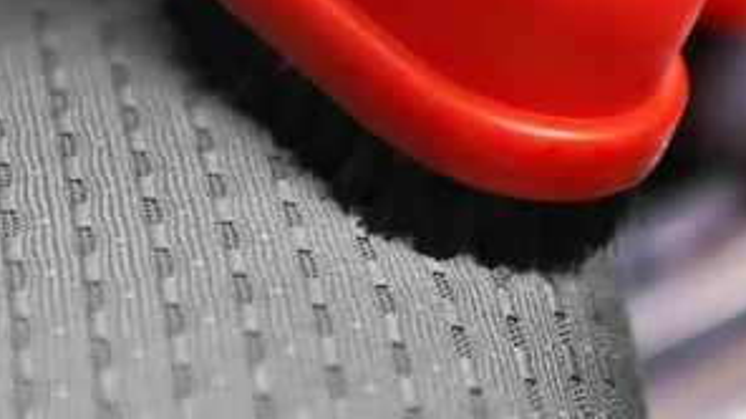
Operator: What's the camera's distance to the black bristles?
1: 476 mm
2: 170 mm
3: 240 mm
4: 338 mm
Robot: 4
